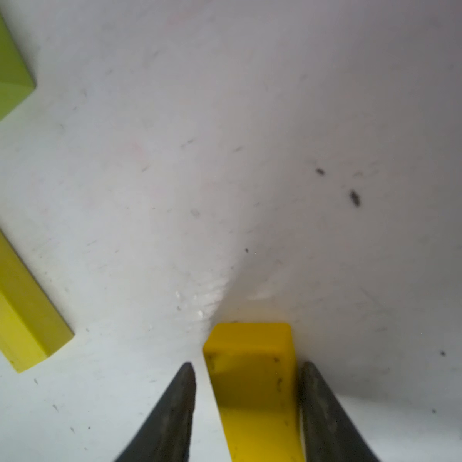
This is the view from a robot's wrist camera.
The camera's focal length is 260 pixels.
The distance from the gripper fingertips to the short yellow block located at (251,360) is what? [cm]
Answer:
I estimate 2.0 centimeters.
